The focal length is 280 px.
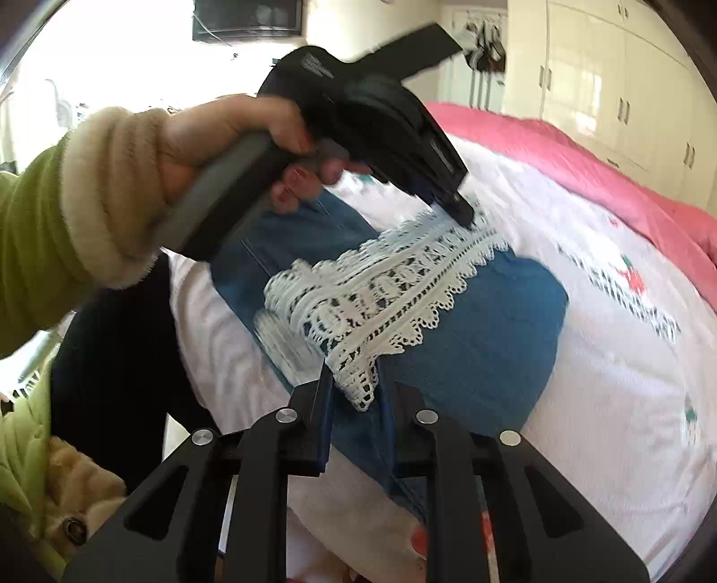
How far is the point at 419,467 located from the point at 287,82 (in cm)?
15.2

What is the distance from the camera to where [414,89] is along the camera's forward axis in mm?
2392

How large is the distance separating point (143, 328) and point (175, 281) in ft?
0.223

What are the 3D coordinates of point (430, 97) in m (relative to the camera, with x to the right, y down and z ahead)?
(0.908, -2.414, 2.635)

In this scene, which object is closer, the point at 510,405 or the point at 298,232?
the point at 510,405

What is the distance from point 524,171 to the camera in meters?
0.553

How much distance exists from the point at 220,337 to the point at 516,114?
293.4cm

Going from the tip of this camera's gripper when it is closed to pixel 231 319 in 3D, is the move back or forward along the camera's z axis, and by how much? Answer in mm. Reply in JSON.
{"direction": "forward", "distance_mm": 97}

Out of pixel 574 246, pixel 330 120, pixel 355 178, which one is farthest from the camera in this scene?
pixel 355 178

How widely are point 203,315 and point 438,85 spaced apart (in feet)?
12.321

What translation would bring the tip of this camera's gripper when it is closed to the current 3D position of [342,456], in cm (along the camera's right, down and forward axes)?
(-0.9, 6.3, 1.9)

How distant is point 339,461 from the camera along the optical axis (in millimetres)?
147

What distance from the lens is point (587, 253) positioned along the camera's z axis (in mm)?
311

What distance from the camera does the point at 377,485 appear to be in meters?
0.135

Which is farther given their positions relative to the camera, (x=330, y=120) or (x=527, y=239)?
(x=527, y=239)

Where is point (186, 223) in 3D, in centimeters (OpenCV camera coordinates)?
(-8.9, -3.7, 12.0)

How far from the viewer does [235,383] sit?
0.633ft

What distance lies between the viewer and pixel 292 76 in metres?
0.091

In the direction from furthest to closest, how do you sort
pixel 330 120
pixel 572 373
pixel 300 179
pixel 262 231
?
pixel 262 231 > pixel 572 373 > pixel 300 179 > pixel 330 120

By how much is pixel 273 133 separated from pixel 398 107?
62 millimetres

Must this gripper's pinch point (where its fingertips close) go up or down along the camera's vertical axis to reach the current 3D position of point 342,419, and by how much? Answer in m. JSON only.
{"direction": "down", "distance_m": 0.024}

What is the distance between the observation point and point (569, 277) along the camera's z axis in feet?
0.873

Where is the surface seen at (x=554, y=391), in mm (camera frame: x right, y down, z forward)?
(147, 72, 156)

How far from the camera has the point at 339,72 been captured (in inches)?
3.85

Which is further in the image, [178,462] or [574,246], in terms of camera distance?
[574,246]

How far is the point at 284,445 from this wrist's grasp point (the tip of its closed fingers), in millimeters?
67

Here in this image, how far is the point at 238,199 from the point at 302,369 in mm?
96
